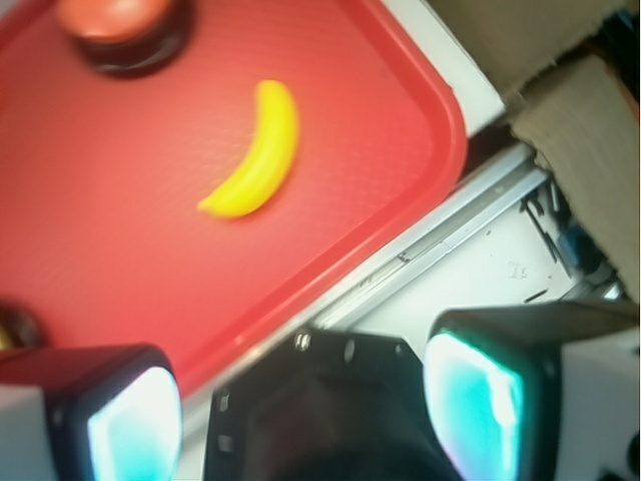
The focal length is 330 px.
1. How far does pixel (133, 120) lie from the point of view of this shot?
I'd say 21.7 centimetres.
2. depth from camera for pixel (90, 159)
Close to 21.5 centimetres.
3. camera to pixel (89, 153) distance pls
I'd say 21.6 centimetres.
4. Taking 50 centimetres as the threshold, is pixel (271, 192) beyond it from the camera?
no
